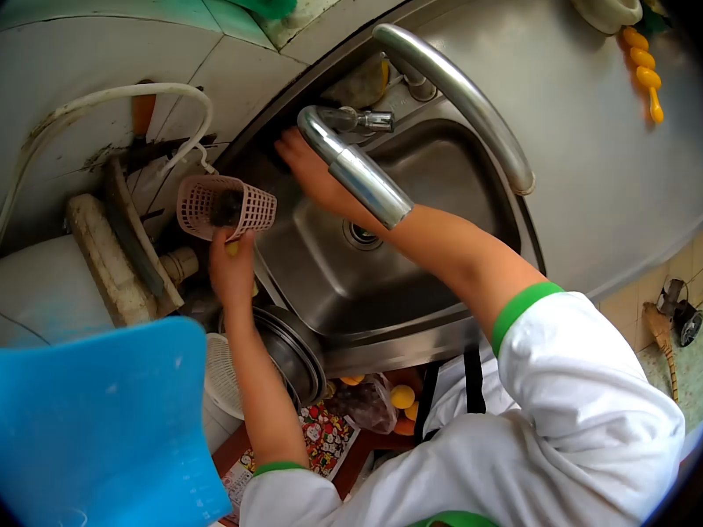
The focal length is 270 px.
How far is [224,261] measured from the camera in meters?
0.35

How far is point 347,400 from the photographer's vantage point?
0.74 meters

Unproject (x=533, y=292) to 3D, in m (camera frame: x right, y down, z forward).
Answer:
(0.139, 0.023, 0.170)

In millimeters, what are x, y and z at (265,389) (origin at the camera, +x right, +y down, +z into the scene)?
(-112, 169, 318)

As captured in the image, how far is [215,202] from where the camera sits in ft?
1.50

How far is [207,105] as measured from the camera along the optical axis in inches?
8.53

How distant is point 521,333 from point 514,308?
22 millimetres

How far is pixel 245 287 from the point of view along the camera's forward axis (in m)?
0.35

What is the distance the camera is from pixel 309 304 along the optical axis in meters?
0.64

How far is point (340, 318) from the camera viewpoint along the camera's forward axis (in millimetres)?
607

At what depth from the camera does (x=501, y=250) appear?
8.63 inches

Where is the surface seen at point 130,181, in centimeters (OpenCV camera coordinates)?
(-34.2, -12.6, 30.0)

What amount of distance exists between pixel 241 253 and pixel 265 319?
6.69 inches

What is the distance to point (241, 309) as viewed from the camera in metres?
0.34
